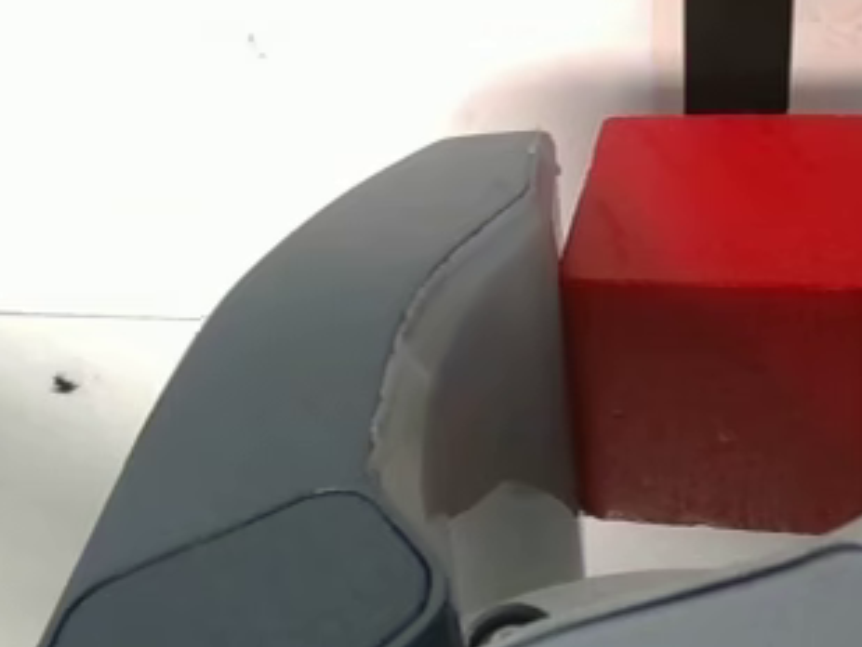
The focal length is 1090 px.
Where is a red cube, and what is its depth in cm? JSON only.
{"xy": [754, 394], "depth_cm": 12.4}
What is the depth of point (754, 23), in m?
0.183
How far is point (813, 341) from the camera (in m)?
0.119
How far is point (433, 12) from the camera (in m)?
0.189
